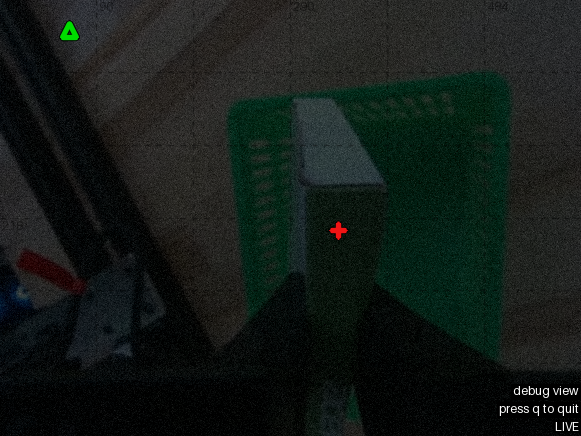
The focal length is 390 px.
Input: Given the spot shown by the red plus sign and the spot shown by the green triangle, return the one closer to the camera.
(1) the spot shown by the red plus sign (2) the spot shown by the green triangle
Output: (1) the spot shown by the red plus sign
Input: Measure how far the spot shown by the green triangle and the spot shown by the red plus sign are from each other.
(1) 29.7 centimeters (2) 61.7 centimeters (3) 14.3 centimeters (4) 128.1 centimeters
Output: (1) 29.7 centimeters
